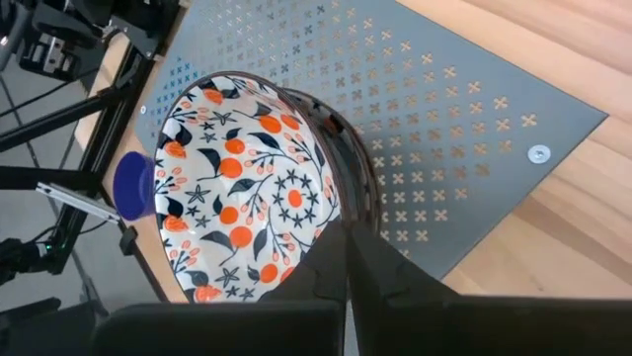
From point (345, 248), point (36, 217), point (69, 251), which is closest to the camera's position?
point (345, 248)

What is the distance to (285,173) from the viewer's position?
0.538 feet

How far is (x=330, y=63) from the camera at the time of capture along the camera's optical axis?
0.722 ft

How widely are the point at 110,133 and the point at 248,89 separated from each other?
2.099ft

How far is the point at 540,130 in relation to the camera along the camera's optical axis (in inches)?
6.13

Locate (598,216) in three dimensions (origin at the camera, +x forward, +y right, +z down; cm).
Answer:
(25.7, 23.2, 2.8)

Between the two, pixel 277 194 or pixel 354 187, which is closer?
pixel 354 187

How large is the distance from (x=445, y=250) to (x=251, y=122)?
124 mm

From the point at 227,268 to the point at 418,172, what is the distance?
118mm

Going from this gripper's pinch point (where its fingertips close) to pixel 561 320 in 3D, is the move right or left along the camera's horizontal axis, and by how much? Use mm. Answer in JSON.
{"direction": "right", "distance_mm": 17}

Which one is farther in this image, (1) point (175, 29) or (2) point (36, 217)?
(2) point (36, 217)

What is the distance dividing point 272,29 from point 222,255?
177mm

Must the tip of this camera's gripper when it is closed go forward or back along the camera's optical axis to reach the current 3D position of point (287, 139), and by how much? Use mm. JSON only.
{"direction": "forward", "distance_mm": 48}

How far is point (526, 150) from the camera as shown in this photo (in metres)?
0.158

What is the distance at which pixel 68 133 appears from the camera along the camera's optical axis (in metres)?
2.615

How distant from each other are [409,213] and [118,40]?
73.2 centimetres

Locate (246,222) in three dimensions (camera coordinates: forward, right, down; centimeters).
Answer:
(17.2, -3.6, 2.2)

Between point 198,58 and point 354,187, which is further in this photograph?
point 198,58

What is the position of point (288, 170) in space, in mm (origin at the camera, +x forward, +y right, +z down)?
(163, -12, -5)

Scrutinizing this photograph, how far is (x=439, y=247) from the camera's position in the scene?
0.176m

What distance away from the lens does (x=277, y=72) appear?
24.4 cm

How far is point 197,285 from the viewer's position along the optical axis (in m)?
0.159

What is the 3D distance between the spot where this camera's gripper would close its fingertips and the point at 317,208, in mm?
46

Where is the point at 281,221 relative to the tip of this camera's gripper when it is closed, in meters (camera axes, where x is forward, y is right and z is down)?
(0.055, -0.026, 0.002)

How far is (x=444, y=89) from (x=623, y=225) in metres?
0.202

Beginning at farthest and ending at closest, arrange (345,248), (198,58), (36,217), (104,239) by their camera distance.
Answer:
1. (36,217)
2. (104,239)
3. (198,58)
4. (345,248)

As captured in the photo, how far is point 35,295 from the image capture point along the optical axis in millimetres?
2883
